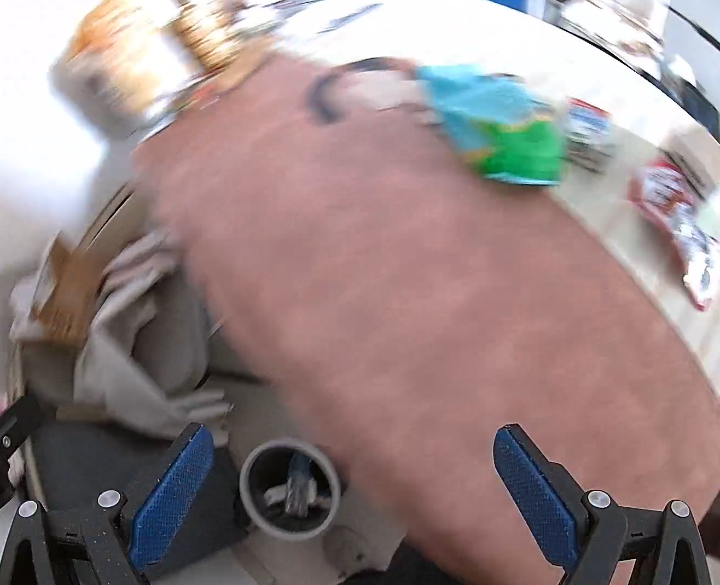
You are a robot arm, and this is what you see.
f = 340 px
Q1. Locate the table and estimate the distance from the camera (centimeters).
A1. (410,296), 27.4 cm

